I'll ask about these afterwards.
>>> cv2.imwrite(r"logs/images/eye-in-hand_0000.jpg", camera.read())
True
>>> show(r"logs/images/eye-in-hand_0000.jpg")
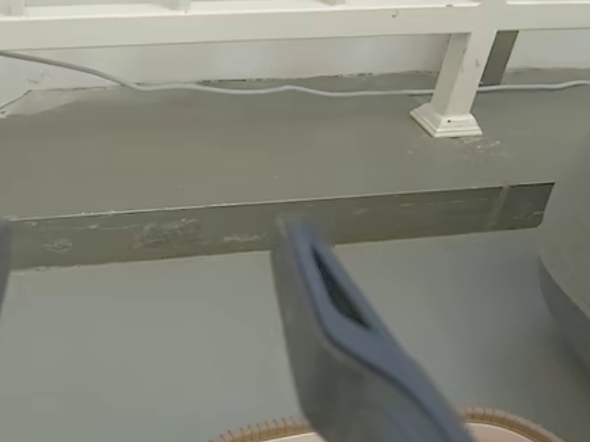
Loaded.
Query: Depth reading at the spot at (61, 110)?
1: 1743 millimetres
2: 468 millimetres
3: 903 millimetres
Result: 3
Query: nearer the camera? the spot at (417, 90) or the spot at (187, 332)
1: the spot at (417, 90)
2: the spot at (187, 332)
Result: 2
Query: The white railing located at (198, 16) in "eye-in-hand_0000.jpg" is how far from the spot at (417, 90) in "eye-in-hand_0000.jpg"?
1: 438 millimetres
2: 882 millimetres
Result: 1
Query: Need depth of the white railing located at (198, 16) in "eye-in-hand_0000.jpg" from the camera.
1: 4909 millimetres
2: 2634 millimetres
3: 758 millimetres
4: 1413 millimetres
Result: 3
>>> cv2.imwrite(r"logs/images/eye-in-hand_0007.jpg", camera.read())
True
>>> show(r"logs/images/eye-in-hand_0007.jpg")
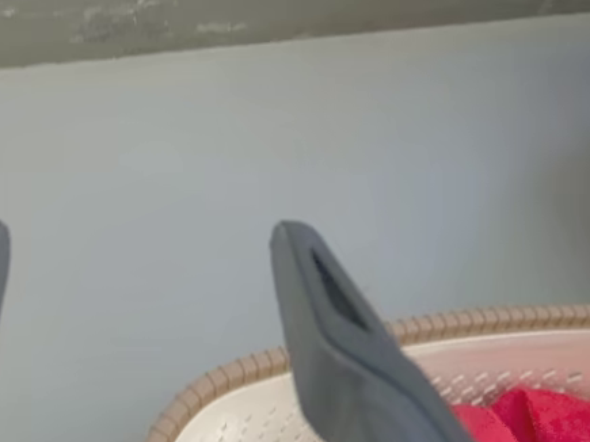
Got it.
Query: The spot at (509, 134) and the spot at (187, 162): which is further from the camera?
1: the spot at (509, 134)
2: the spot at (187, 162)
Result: 1
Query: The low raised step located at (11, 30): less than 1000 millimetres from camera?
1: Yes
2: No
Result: 1
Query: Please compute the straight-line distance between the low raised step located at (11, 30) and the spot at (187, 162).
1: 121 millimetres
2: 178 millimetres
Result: 2
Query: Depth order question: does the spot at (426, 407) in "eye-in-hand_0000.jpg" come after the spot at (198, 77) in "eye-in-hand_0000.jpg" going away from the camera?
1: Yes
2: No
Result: 2
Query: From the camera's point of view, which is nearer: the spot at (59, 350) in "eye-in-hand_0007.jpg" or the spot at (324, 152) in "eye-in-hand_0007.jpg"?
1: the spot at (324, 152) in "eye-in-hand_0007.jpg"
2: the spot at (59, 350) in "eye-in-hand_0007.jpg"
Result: 2
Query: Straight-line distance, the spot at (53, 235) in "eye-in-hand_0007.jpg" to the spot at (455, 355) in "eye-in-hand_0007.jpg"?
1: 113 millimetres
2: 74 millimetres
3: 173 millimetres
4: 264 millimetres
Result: 4
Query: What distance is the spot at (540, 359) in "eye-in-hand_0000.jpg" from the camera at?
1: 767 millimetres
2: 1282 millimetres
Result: 1
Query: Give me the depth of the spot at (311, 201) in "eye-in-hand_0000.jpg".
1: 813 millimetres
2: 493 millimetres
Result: 1
